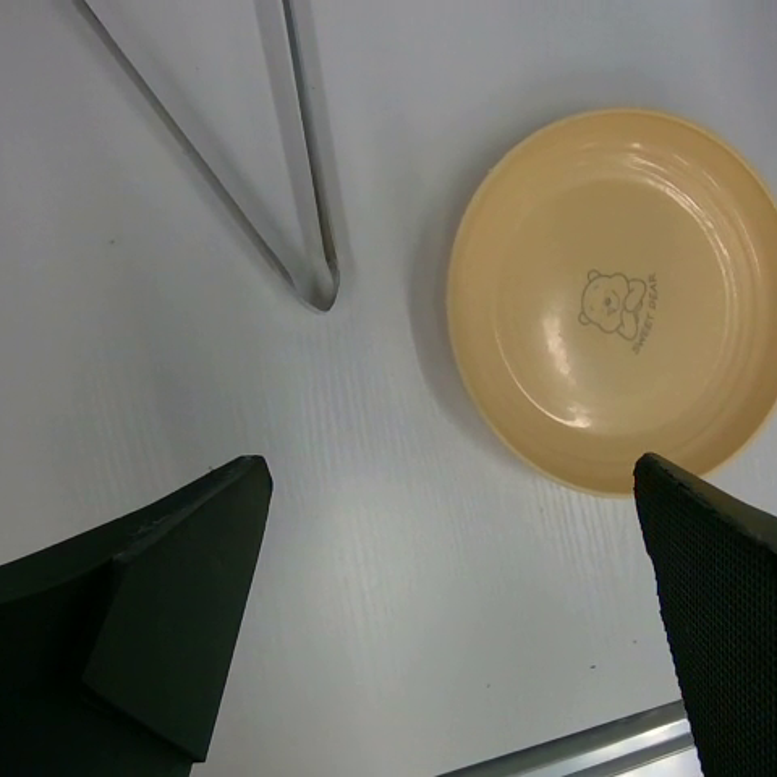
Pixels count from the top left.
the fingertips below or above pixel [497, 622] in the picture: above
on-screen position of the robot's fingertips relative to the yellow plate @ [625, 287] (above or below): below
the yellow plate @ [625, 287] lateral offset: 97 mm to the right
